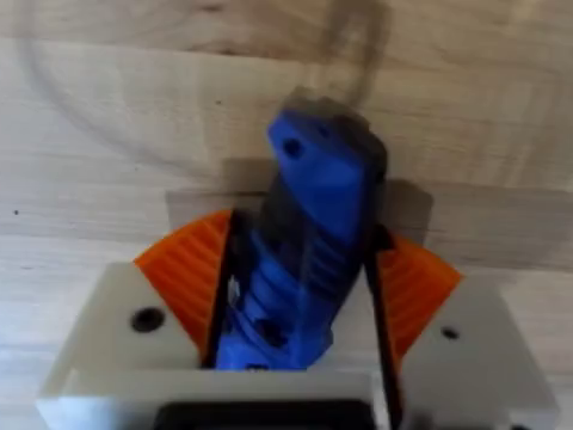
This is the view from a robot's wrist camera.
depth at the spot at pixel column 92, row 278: 9 inches
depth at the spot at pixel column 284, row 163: 7 inches
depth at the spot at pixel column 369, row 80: 6 inches
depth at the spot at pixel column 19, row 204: 8 inches
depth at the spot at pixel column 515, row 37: 6 inches
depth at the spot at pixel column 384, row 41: 6 inches
